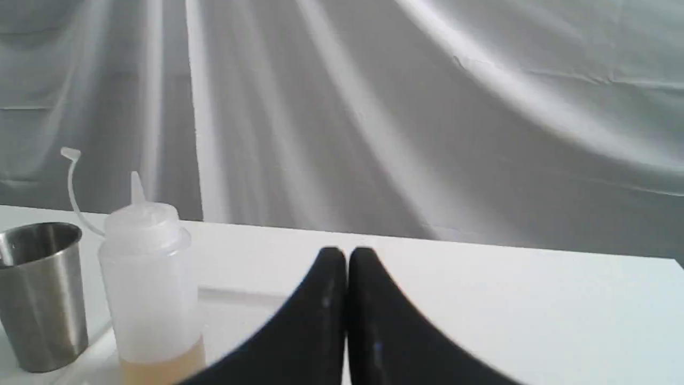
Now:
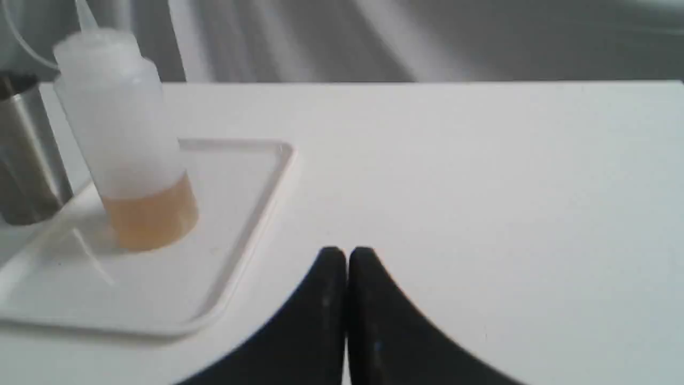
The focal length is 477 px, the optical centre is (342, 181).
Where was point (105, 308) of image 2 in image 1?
out of view
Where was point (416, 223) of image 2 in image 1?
out of view
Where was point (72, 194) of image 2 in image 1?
[88, 342]
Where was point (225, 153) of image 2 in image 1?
[239, 304]
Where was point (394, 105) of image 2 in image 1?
[403, 262]
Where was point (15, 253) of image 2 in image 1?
out of view
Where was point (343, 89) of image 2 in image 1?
[355, 241]
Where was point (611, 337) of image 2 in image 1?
out of view
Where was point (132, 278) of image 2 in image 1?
out of view
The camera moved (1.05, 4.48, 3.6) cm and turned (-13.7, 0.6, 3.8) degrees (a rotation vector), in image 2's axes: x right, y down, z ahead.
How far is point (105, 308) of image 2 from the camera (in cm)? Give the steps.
Match in image 1: out of view, so can't triangulate
Depth ≈ 34.2 cm
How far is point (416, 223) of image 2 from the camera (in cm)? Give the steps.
Match in image 1: out of view, so can't triangulate
Depth ≈ 41.4 cm
